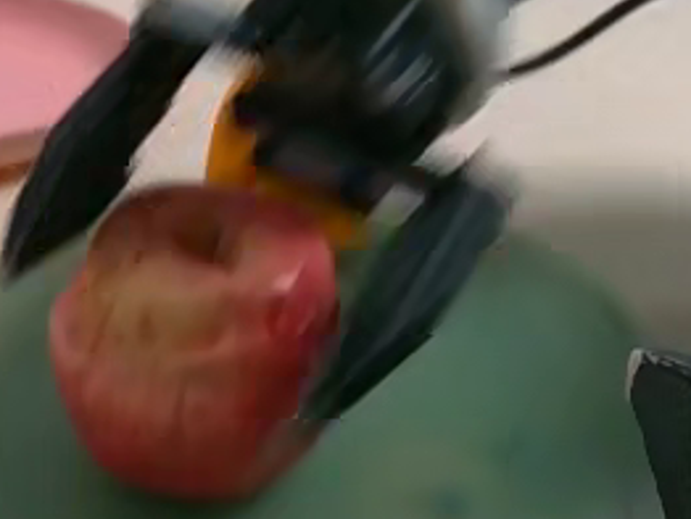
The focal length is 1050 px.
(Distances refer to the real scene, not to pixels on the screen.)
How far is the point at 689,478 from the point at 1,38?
1.569 ft

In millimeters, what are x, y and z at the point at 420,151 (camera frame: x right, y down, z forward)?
(17, -26, 254)

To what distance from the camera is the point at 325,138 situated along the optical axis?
262 mm

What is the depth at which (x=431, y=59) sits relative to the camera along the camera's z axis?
0.239 m

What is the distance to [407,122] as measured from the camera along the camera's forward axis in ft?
0.806

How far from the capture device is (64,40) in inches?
19.94

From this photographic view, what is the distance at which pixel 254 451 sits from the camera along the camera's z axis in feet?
0.784

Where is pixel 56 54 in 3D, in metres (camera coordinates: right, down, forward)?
(-0.141, -0.102, 0.499)

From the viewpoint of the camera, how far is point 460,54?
24.3cm

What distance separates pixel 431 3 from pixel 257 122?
0.197 ft

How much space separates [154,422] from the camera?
0.230 meters

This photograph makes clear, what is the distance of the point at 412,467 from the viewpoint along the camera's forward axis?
0.927 feet

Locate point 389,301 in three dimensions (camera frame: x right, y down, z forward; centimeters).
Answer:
(0.8, 0.9, 21.2)

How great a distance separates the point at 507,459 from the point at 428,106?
10.4cm

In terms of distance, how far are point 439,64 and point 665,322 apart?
0.529ft

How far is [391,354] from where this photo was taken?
21.1 cm
